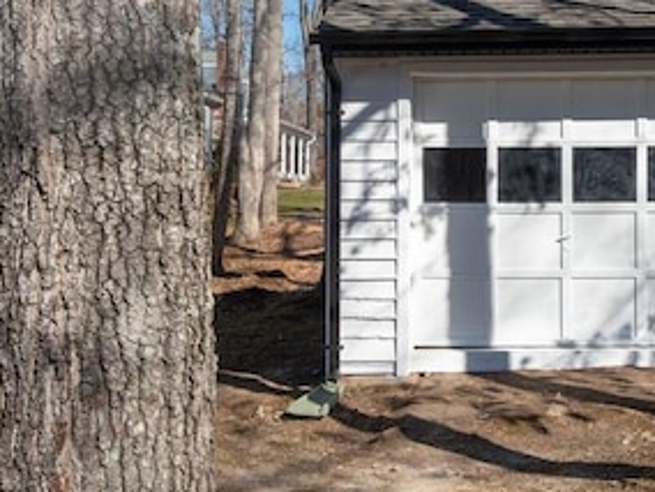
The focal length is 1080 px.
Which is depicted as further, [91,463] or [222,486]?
[222,486]

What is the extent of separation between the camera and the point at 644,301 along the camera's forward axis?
25.9 ft

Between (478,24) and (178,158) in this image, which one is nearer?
(178,158)

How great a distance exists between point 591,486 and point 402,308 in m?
2.76

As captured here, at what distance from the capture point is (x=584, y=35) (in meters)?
7.48

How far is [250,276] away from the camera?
583 inches

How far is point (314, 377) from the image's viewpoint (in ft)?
28.7

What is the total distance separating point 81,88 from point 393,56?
17.2 ft

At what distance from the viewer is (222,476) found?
615 centimetres

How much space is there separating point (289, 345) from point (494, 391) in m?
3.19

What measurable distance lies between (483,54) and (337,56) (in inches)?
41.6

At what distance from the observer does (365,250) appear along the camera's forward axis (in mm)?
7958

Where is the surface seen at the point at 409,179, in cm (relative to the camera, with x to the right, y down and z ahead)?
(61, -50, 801)

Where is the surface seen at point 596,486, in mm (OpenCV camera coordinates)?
(1362, 1220, 5424)

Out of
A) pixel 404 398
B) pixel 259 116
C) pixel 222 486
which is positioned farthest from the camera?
pixel 259 116

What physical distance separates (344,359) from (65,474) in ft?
17.5

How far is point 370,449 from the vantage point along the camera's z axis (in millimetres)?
6521

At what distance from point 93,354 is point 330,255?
5667mm

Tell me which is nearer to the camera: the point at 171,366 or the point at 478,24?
the point at 171,366

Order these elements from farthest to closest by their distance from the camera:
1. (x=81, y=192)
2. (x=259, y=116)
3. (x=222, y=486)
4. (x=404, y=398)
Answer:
1. (x=259, y=116)
2. (x=404, y=398)
3. (x=222, y=486)
4. (x=81, y=192)

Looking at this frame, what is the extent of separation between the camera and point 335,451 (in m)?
6.58

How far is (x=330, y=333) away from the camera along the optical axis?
26.8 feet

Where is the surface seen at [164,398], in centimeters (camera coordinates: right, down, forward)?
(-40, 38, 285)
